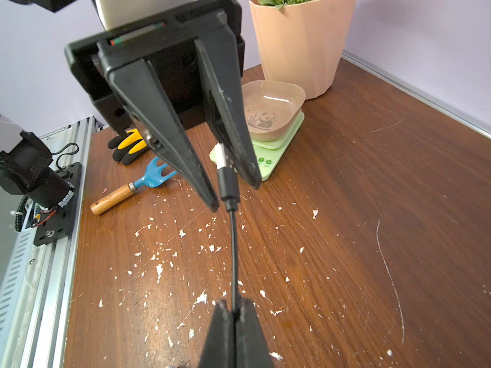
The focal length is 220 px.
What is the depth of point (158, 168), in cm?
45.2
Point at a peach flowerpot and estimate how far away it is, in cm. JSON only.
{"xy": [302, 32], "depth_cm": 39.0}
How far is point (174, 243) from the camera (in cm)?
36.5
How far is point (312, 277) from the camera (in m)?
0.289
